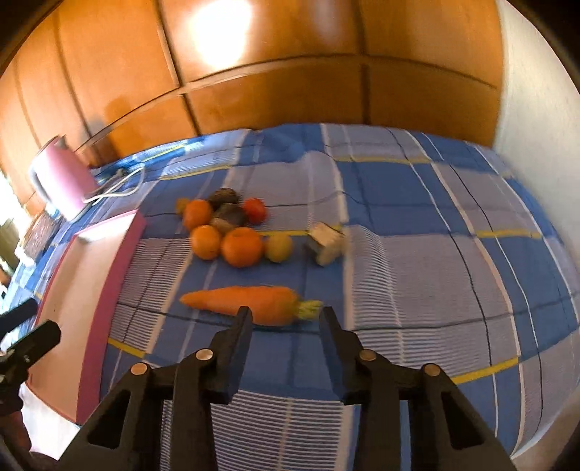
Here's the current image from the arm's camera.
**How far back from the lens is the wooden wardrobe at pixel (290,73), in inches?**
Its depth is about 13.2 inches.

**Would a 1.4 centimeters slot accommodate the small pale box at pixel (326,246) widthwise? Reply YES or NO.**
NO

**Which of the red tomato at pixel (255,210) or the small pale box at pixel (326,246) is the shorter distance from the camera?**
Going with the small pale box.

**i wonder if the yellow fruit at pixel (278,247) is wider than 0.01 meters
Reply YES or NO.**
YES

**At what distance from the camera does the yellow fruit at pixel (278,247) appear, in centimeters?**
Depth: 19.9 centimeters.

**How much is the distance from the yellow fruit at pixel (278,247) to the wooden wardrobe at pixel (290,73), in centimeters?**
~37.6 centimeters

